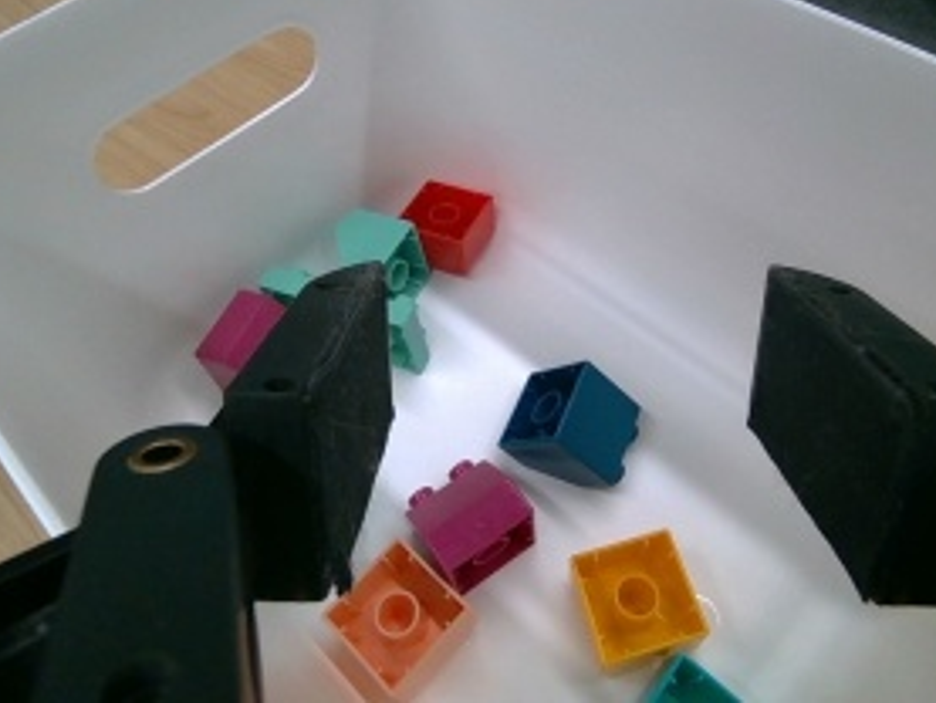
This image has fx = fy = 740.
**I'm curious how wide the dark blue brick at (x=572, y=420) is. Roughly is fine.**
4 centimetres.

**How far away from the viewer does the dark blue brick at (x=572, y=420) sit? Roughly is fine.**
24 centimetres.

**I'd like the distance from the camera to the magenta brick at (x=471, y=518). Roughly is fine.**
22 centimetres.

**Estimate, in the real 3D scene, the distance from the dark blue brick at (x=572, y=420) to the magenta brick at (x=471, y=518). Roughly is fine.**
5 centimetres.

